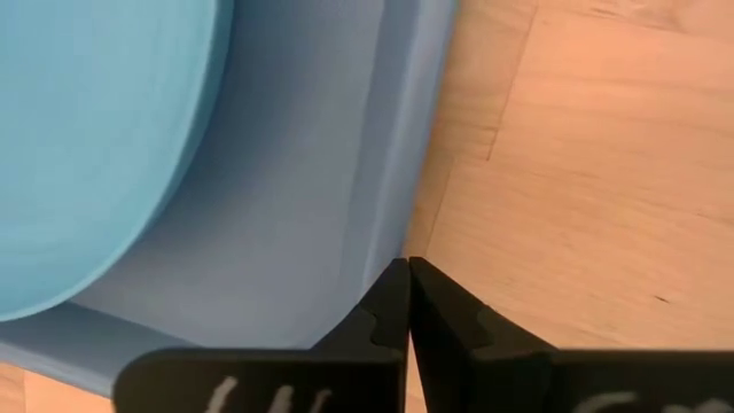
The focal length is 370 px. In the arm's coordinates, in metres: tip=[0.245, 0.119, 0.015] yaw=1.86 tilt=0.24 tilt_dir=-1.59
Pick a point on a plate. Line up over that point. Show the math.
Plate: at (93, 137)
Where the gripper would land: (412, 244)
Error right in the image ≈ -0.117 m
Error up in the image ≈ 0.035 m
Image right, in the arm's axes = (cos(yaw), sin(yaw)) = (cos(1.86), sin(1.86)) = (-0.285, 0.958)
Image up, in the arm's axes = (-sin(yaw), cos(yaw)) = (-0.958, -0.285)
Move = error right × image right + error up × image up = -0.117 × (-0.285, 0.958) + 0.035 × (-0.958, -0.285) = (0.000, -0.122) m
Target = tip + move = (0.245, 0.119) + (0.000, -0.122) = (0.245, -0.003) m
Distance to move = √(0.000² + (-0.122)²) = 0.122 m
Lined up before moving (within 0.02 m)? 0.122 ≥ 0.02, so no
